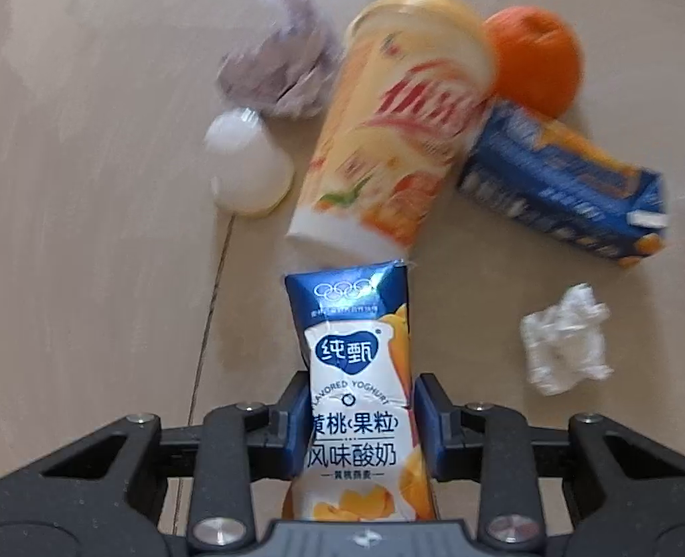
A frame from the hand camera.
If you measured straight from the blue carton at x=562, y=180 to the tall yellow drink cup at x=392, y=124 with a ruler, what would you get? In inches, please. Roughly is fine. Answer in JSON.
Answer:
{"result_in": 4}
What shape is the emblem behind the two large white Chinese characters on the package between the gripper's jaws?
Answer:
A heart shape
Compare the depth of the crumpled white tissue at x=566, y=338 and the grey crumpled wad at x=281, y=59; which is closer to the camera? Answer in JSON.
Answer:
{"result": "crumpled white tissue"}
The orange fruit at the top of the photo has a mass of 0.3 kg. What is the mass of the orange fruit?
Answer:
The orange fruit has a mass of 0.3 kg.
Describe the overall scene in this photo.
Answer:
A black gripper holds a blue and white flavored yoghurt package above a beige tiled floor. Beyond it are a tall yellow-orange cup, an orange fruit, a blue carton and a small whitish container. Two crumpled wads, one greyish and one white, also lie on the floor.
